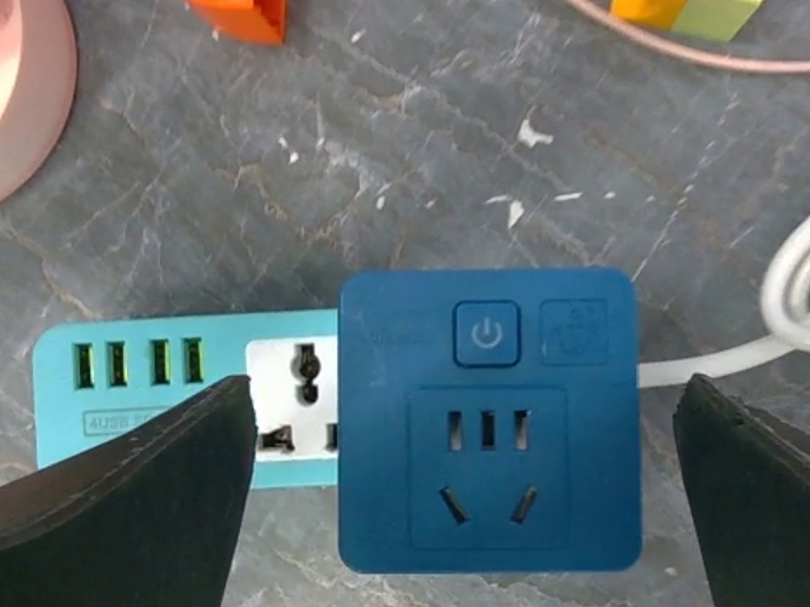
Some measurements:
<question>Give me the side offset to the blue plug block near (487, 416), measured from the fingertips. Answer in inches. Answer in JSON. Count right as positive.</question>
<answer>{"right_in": 0.2}</answer>
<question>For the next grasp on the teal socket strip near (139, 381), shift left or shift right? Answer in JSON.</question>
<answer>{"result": "left"}</answer>
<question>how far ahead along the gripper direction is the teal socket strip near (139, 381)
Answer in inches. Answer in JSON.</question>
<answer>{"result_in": 1.3}</answer>
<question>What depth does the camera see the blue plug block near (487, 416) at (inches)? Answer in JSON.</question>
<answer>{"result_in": 5.8}</answer>
